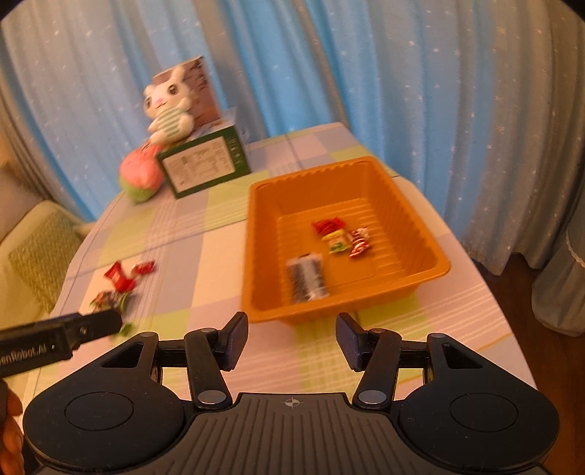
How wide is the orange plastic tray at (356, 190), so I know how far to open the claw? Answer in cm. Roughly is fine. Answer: 21 centimeters
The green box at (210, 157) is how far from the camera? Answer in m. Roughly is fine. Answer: 0.58 meters
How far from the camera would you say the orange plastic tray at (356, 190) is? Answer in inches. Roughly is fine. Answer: 18 inches
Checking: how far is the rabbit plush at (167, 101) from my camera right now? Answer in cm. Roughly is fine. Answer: 52 centimeters
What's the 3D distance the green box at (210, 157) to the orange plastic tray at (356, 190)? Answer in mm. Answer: 342 millimeters
